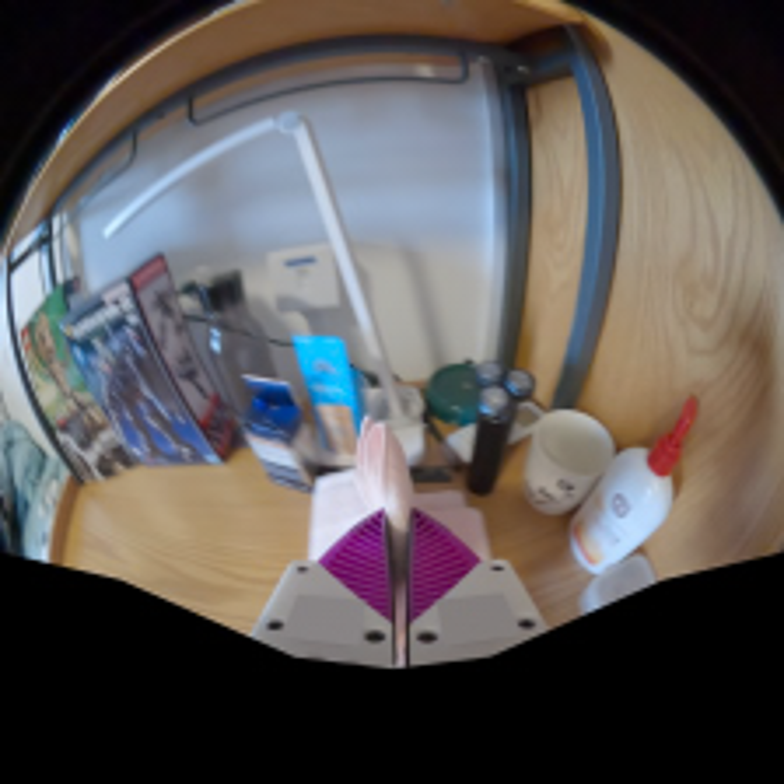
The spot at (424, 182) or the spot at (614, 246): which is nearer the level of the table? the spot at (614, 246)
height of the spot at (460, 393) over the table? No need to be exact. approx. 3 cm
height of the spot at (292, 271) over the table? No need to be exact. approx. 22 cm
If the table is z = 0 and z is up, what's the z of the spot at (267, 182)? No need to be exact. approx. 36 cm
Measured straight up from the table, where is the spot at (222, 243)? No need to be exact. approx. 28 cm
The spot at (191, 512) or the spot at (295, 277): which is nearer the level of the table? the spot at (191, 512)
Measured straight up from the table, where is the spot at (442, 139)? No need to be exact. approx. 39 cm
